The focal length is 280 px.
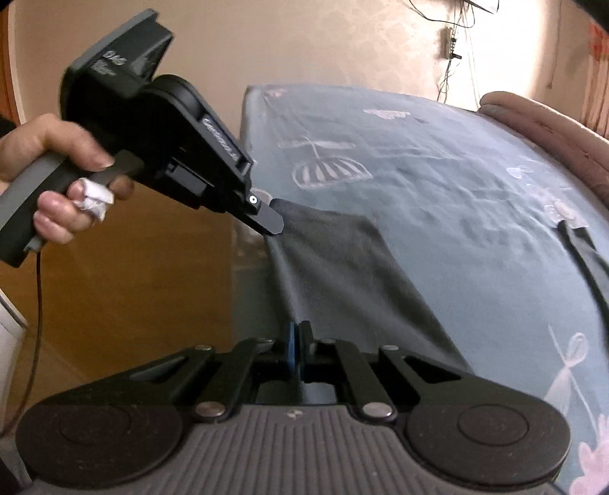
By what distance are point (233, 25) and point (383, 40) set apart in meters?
0.765

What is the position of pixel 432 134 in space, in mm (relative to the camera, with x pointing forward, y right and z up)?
(510, 290, 271)

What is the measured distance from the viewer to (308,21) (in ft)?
3.285

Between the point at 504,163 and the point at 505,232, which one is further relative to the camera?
the point at 504,163

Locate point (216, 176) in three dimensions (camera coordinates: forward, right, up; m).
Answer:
(0.173, -0.051, 0.055)

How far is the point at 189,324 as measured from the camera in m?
0.799

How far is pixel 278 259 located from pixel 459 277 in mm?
163

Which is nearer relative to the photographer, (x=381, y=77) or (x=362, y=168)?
(x=362, y=168)

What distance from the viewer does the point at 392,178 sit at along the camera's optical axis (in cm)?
35.1

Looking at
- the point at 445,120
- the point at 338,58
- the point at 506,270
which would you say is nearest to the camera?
the point at 506,270

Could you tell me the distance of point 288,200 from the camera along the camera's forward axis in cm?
30.7

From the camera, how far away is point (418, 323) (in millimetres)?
176

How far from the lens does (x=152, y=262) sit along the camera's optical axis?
0.976 m

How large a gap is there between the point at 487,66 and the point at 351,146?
172.3 cm

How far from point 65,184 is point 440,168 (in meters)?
0.461

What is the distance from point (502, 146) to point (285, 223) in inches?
26.26

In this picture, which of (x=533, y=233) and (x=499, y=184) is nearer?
(x=533, y=233)

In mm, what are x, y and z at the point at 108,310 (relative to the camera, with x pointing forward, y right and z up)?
(825, -656, -167)

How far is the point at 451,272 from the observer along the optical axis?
232 millimetres

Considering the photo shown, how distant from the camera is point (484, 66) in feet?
3.830

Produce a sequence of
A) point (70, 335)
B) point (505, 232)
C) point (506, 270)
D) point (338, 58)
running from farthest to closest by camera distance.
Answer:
point (338, 58) → point (70, 335) → point (505, 232) → point (506, 270)

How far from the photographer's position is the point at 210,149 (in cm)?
14.9

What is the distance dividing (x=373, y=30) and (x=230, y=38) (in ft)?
2.365
